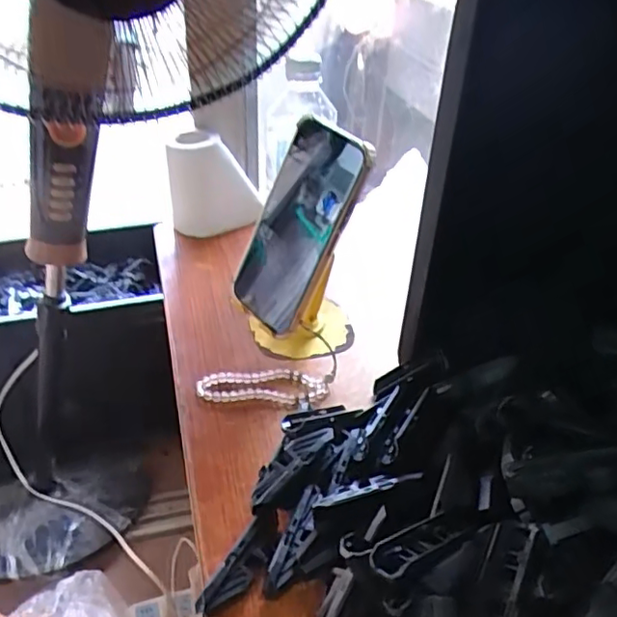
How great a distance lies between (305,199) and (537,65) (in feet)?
0.633

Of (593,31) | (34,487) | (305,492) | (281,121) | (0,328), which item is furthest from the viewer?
(34,487)

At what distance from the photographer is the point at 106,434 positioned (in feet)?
3.669

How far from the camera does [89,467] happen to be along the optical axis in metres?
1.077

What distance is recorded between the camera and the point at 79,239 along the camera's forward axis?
2.458 ft

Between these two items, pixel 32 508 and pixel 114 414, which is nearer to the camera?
pixel 32 508

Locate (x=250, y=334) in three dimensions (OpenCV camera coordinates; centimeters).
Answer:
(-5.3, 2.3, 55.0)

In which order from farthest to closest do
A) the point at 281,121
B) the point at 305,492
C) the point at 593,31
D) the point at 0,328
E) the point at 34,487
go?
the point at 34,487, the point at 0,328, the point at 281,121, the point at 593,31, the point at 305,492

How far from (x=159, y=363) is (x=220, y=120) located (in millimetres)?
509

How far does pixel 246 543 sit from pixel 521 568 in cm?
15.2

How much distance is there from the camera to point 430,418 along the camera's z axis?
1.328ft

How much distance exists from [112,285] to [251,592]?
3.423 ft

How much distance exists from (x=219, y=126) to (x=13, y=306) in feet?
2.224

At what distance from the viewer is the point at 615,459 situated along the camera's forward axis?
0.336 meters

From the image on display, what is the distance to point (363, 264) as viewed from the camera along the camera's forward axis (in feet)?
3.747

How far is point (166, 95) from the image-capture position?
0.593 m

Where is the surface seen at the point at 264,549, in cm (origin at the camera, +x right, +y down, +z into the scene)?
(-2.6, 14.3, 35.7)

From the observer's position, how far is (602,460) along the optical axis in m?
0.336

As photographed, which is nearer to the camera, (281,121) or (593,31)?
(593,31)

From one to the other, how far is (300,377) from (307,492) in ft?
0.434

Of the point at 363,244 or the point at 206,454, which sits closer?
the point at 206,454

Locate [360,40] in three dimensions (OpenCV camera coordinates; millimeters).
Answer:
(187, -971, 2180)

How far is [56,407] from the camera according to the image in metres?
1.096
